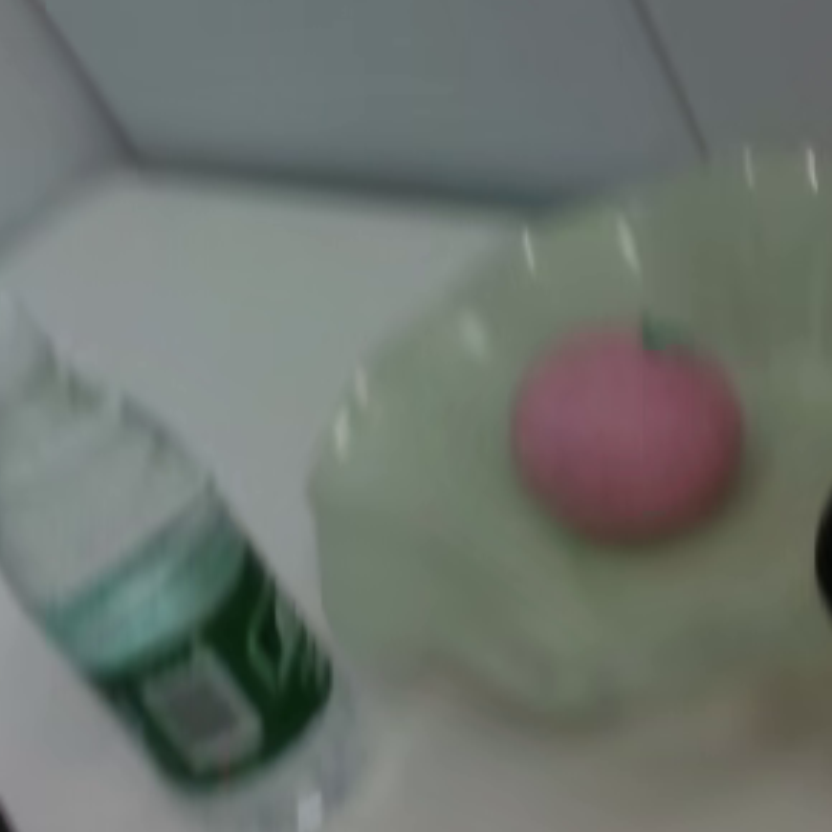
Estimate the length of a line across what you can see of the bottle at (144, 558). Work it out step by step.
Real span ≈ 5.7 cm
Opposite edges: (49, 638), (221, 495)
Apparent span = sqrt((221 - 49)^2 + (638 - 495)^2) = 224 px
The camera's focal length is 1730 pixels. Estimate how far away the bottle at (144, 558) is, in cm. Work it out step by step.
Distance = focal length * real span / apparent span = 1730 * 5.7 / 224 = 44.0 cm
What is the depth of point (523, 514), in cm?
52.3
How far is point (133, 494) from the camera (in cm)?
43.2
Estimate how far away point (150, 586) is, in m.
0.44
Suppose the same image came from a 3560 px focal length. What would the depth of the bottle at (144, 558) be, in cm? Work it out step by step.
Distance = focal length * real span / apparent span = 3560 * 5.7 / 224 = 90.6 cm
